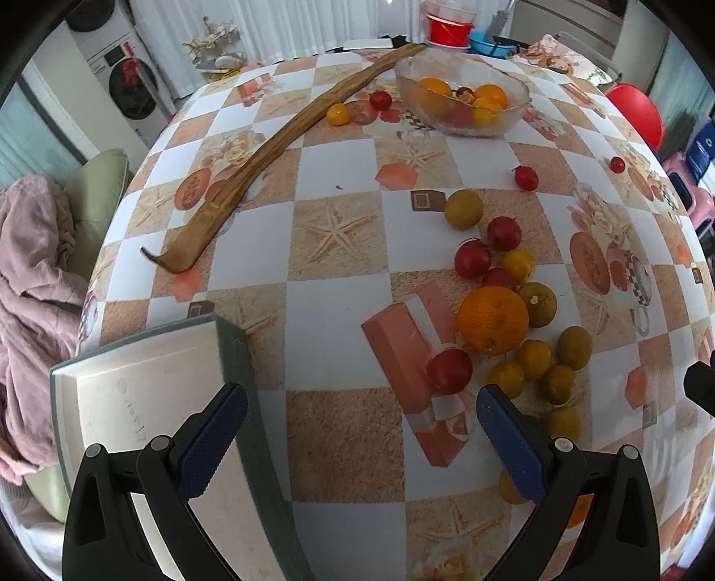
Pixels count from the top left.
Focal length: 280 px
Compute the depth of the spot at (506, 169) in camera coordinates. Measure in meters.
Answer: 0.187 m
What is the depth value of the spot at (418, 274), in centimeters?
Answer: 16.3 cm
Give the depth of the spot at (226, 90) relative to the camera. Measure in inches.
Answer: 11.0 in
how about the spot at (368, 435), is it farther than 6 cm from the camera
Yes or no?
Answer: Yes
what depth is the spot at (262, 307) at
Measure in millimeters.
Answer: 165 mm
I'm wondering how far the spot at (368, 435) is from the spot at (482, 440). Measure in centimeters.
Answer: 6.4 cm
